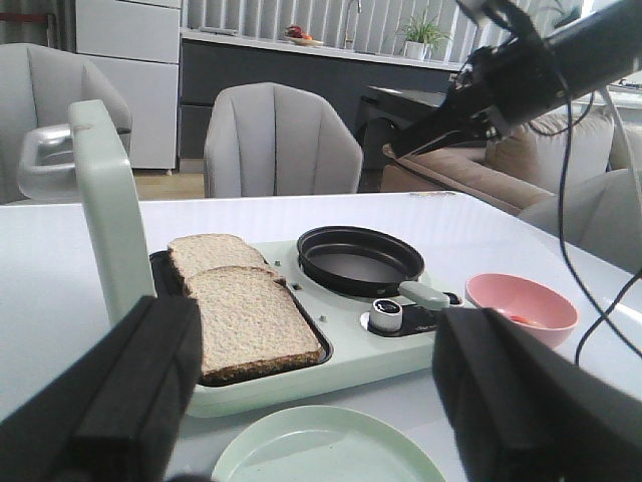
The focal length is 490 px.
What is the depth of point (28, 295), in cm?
58.1
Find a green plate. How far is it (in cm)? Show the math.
Pixel: (315, 442)
Endpoints: (230, 443), (414, 443)
Span in pixels = 414 − 230 = 184 px
Actual span ≈ 15.4 cm
Depth = focal length × actual span / span in pixels = 490 × 15.4 / 184 = 41.0 cm
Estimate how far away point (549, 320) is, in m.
0.639
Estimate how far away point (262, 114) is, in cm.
147.5
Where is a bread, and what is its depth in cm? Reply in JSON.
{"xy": [257, 335], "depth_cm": 44.4}
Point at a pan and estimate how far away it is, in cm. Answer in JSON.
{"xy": [355, 261], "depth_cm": 66.0}
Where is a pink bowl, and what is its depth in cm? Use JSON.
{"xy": [520, 298], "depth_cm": 67.1}
